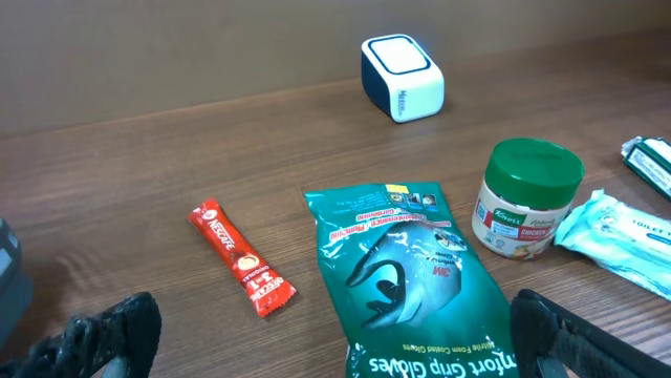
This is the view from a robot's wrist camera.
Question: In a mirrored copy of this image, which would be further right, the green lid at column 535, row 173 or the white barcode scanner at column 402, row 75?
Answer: the white barcode scanner

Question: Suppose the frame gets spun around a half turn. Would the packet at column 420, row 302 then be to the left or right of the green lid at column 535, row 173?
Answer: right

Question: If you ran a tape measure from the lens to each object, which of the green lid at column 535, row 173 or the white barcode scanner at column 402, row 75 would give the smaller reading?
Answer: the green lid

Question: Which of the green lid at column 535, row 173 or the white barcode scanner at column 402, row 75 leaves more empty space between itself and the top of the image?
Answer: the green lid

